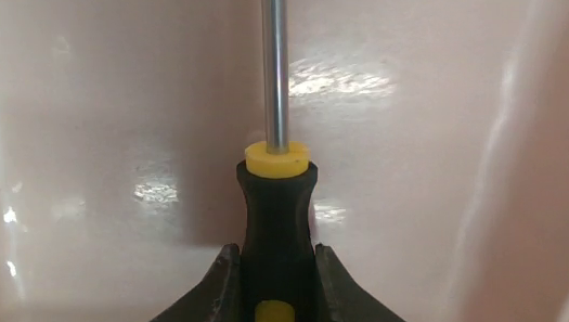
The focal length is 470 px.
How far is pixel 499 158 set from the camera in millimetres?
149

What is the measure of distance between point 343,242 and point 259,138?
0.159ft

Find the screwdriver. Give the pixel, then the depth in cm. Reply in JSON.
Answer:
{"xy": [276, 215], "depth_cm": 12.1}

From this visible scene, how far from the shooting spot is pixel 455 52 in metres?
0.141

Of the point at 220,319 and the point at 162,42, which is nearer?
the point at 220,319

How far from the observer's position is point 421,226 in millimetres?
163

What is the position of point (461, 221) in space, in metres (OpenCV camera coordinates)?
(0.062, 0.021, 0.162)

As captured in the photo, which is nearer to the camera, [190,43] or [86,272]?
[190,43]

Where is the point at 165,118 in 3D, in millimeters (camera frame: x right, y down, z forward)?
(-35, -12, 138)

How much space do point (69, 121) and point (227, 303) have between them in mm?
75

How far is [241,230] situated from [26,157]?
0.068m

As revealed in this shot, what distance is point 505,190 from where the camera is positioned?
0.150 m

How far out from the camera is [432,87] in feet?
0.474

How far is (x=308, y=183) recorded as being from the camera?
0.403 ft

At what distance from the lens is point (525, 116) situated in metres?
0.143

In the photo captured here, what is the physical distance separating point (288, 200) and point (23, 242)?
8.9cm

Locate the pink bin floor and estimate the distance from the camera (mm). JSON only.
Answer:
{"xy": [98, 95], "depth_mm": 133}

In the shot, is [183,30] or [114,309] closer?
[183,30]

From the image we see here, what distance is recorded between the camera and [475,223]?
159 mm
